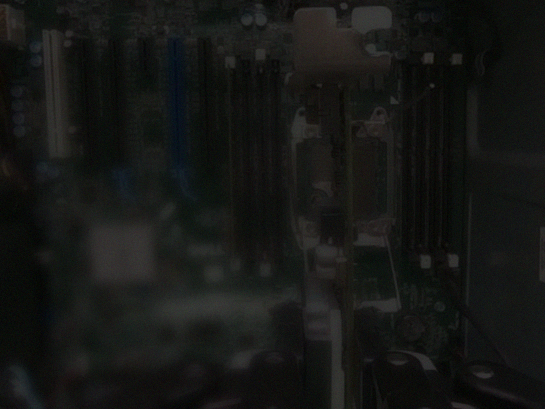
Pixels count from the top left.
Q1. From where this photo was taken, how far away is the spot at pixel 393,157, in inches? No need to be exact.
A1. About 14 in

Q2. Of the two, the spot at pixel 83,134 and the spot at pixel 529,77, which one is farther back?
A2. The spot at pixel 83,134

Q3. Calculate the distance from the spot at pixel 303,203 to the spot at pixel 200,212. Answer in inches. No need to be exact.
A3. About 3 in

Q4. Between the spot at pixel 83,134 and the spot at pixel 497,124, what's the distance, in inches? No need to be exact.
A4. About 11 in

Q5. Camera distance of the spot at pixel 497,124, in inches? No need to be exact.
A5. About 12 in

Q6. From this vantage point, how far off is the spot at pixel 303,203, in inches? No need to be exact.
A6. About 14 in

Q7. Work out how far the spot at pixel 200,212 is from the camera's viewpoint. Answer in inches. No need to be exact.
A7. About 14 in

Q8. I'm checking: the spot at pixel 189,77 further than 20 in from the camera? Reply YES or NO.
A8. NO

